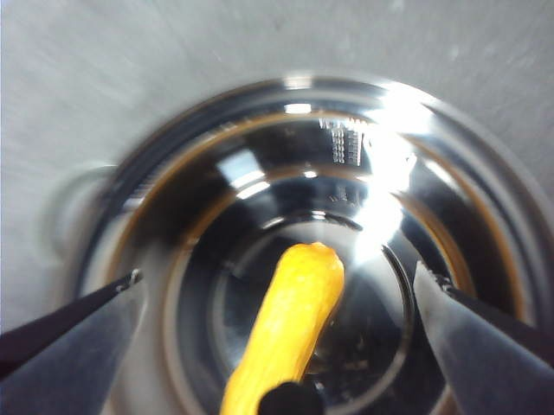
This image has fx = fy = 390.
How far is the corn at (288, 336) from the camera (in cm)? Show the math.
True size: about 3.6 cm
Edge pixels: (254, 322), (314, 347)
Size in pixels = sqrt((314 - 254)^2 + (347 - 322)^2) = 65 px
Depth = focal length * true size / size in pixels = 390 * 3.6 / 65 = 21.6 cm
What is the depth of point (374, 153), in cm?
20.6
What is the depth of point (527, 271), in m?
0.16
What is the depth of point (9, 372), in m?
0.07
